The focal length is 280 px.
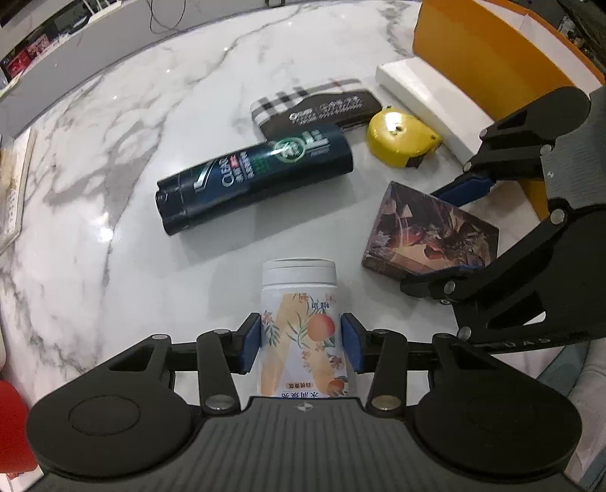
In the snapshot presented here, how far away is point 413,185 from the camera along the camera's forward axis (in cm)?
20.0

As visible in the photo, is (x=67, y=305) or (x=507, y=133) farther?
(x=67, y=305)

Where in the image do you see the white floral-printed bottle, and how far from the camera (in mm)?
[299, 329], 135 mm

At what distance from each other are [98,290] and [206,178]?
4.88 inches

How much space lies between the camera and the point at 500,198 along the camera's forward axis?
19.7cm

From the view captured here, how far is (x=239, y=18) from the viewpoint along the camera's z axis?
0.316 metres

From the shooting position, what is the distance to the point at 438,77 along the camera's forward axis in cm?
21.1

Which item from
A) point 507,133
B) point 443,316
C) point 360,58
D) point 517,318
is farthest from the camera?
point 360,58

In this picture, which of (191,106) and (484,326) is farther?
(191,106)

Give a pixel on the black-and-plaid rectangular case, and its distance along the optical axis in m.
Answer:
(316,108), 0.202 m

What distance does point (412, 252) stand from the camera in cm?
15.7

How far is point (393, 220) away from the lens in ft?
0.537

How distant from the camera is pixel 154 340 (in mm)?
89

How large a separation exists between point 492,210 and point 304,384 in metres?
0.194

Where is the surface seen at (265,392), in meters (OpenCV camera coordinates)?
(-0.020, 0.071, 0.131)

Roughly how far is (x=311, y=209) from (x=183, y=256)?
0.095 meters

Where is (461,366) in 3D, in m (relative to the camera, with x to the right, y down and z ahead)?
(0.054, 0.039, 0.080)

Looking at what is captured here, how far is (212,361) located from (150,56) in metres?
0.429

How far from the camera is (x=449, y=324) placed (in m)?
0.164

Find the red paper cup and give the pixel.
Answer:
(11, 423)
